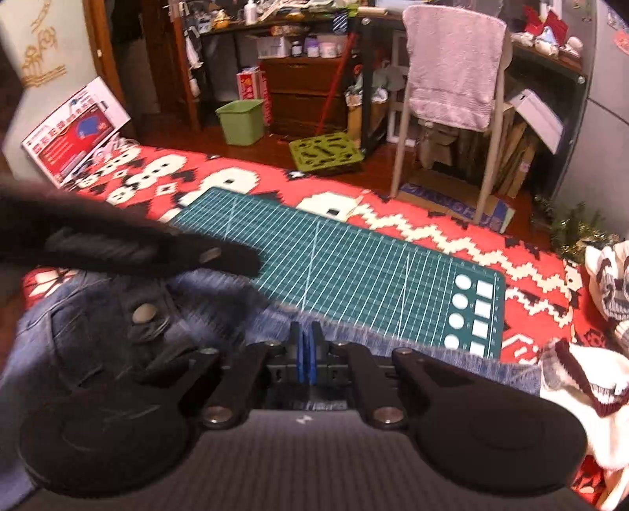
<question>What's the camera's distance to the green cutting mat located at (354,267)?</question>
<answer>Approx. 0.212 metres.</answer>
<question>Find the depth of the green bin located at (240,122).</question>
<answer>Approx. 1.465 metres.</answer>
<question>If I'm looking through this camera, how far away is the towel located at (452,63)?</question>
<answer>Approx. 0.596 metres.</answer>
